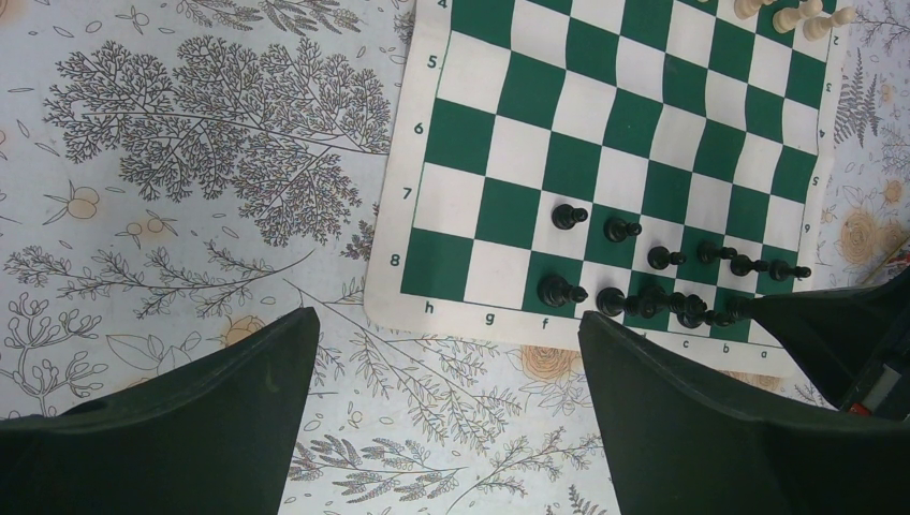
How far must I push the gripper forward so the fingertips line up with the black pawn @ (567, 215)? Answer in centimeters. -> About 12.0 centimeters.
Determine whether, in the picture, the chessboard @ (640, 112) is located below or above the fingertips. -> In the picture, the chessboard @ (640, 112) is above the fingertips.
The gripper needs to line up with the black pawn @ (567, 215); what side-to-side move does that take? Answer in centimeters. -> For the black pawn @ (567, 215): 6.8 centimeters to the right.
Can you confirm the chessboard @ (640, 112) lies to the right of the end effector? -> yep
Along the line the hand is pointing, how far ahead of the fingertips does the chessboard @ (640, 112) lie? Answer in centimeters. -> 18.6 centimeters forward.
